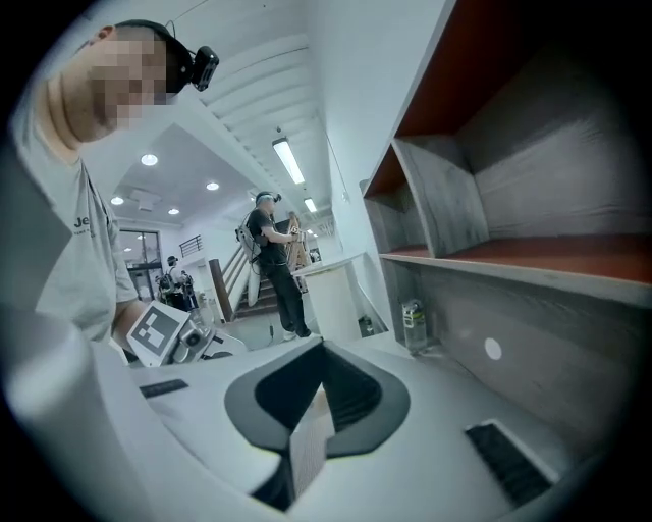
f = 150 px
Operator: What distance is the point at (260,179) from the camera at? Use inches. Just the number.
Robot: 92.7
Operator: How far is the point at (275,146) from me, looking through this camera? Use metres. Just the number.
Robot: 1.519
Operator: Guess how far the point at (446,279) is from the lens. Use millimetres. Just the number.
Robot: 341
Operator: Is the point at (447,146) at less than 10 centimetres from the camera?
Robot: nope
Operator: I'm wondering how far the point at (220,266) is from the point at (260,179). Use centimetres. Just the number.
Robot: 191.8
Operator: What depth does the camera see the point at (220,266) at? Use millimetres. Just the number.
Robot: 2826
